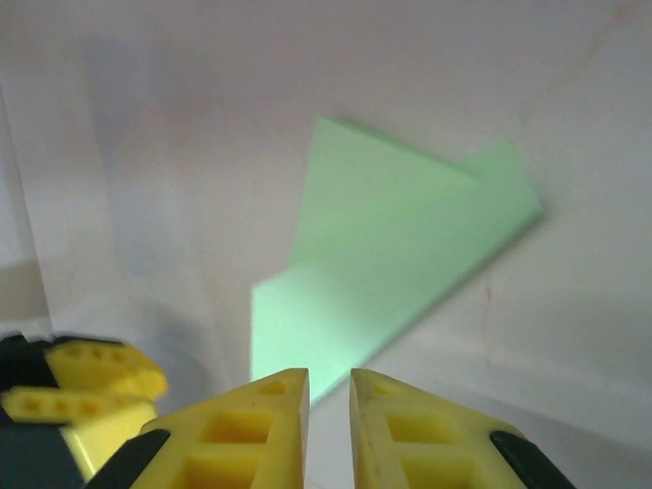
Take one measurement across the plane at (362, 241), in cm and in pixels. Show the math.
True size ≈ 7.2 cm
Endpoints: (306, 174), (422, 312)
Size in the image = √((422 − 306)² + (312 − 174)²) = 180 px
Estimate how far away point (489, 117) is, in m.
0.112
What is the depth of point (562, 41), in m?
0.097
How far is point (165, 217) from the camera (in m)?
0.266
